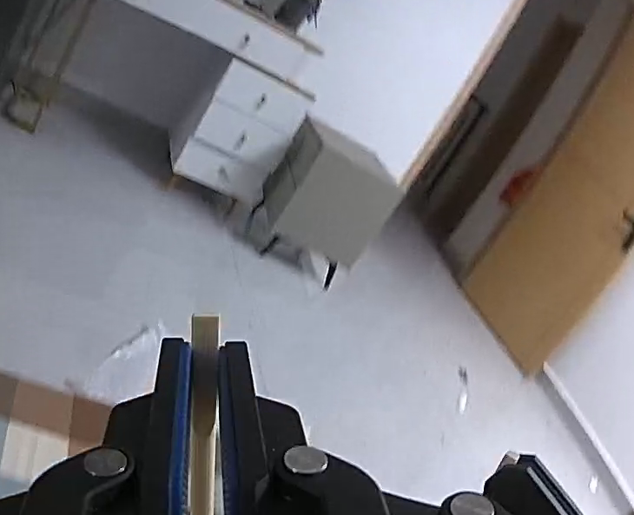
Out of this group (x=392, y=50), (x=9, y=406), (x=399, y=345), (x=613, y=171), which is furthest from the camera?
(x=613, y=171)

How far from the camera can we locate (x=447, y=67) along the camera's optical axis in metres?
2.368

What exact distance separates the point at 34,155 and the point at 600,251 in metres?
2.575

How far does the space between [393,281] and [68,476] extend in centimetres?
253.2

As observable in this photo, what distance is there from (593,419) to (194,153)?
2.248 metres

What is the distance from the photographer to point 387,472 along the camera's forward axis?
1331 mm

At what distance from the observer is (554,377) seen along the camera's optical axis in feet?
8.527

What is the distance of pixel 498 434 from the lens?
1911 mm

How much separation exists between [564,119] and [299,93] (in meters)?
1.973

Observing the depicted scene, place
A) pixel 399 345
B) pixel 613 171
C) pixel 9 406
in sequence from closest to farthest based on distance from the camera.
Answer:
pixel 9 406
pixel 399 345
pixel 613 171

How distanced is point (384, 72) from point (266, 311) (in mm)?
1259

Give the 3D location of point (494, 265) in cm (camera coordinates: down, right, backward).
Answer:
(5.4, 104.6, -301.7)

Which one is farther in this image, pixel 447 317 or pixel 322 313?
pixel 447 317

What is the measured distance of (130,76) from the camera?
6.741 feet

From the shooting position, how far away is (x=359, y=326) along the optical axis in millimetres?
1956

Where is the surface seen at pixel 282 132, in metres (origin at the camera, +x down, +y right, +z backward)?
(-0.449, -0.117, -1.895)

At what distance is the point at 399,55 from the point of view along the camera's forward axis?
2.257m

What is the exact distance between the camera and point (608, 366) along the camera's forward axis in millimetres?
2372

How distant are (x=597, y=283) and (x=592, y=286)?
0.088 feet

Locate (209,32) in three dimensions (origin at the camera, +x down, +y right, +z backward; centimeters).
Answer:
(-72.6, -32.5, -159.4)

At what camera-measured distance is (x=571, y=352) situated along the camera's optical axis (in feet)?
8.455

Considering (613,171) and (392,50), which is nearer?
(392,50)

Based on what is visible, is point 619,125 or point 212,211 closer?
point 212,211
